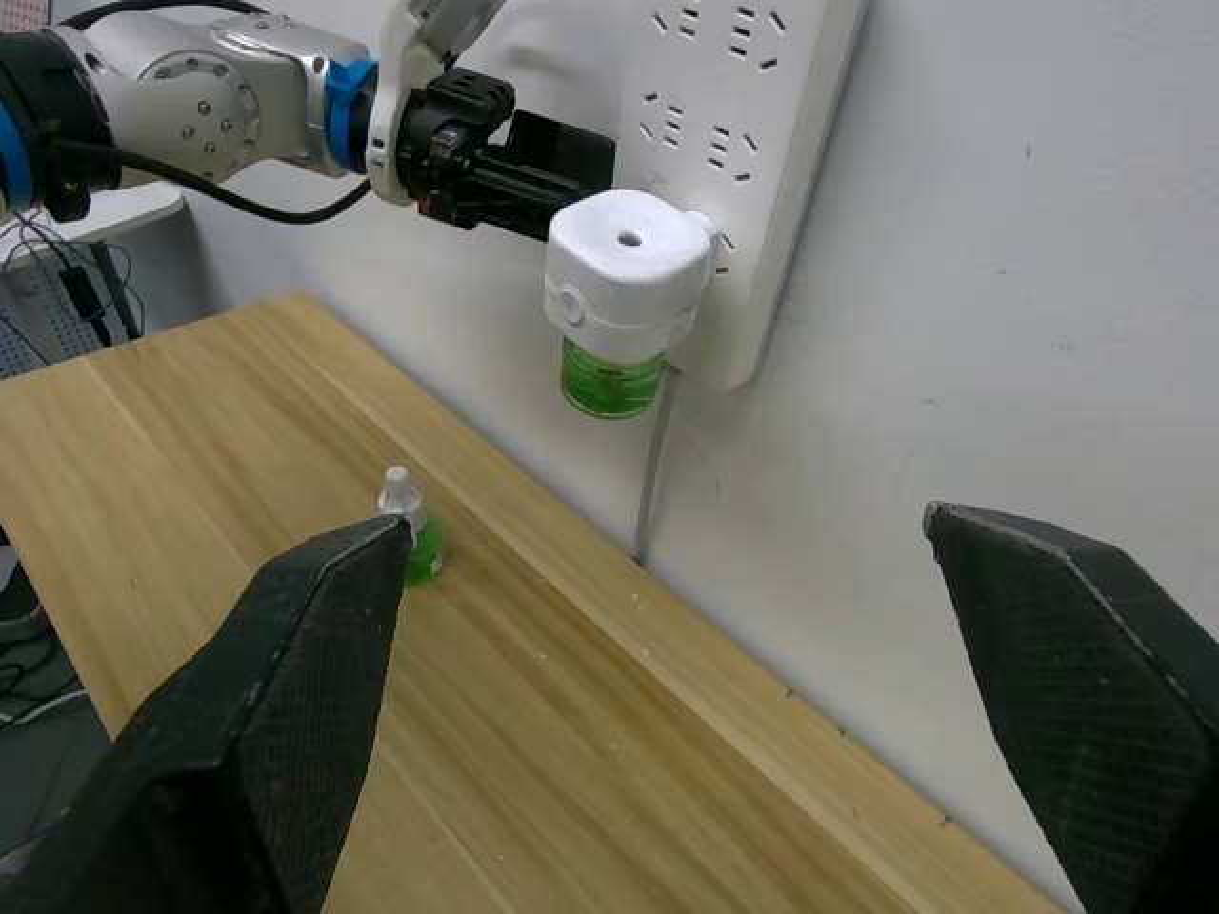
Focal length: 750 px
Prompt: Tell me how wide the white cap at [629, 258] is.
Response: It's about 0.059m across.

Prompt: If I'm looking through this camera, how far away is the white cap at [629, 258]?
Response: That's 0.254m.

